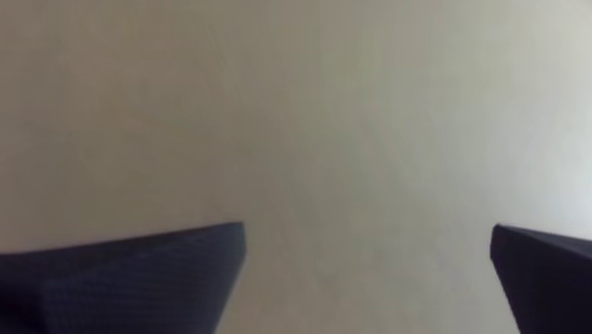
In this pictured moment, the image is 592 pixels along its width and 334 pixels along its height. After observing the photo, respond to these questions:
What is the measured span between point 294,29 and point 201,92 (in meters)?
0.100

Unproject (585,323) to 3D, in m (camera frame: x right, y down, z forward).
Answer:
(0.052, 0.031, 0.060)

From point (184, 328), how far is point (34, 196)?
251mm

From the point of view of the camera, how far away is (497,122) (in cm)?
36.7

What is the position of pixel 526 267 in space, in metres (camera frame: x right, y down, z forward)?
(0.052, 0.024, 0.084)

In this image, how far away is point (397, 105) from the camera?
35.0cm

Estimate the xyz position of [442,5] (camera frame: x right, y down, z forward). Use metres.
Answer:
(0.152, -0.171, 0.401)

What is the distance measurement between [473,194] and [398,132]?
85 mm

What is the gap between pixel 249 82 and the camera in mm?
329

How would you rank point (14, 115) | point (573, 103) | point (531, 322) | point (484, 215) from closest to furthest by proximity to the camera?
point (531, 322)
point (14, 115)
point (484, 215)
point (573, 103)

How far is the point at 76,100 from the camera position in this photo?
29.5cm

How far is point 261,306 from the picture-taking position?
28.0 cm

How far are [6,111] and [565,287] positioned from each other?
0.363 metres

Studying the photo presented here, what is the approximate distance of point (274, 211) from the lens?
302 millimetres

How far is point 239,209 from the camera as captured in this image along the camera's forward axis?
297 millimetres

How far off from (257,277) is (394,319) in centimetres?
10.5

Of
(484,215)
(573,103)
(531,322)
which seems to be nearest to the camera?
(531,322)

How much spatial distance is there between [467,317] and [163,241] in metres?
0.296

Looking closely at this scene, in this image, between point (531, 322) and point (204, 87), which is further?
point (204, 87)

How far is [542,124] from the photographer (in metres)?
0.380

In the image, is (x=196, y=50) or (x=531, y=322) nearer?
(x=531, y=322)

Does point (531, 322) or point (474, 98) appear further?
point (474, 98)

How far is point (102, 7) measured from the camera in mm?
322
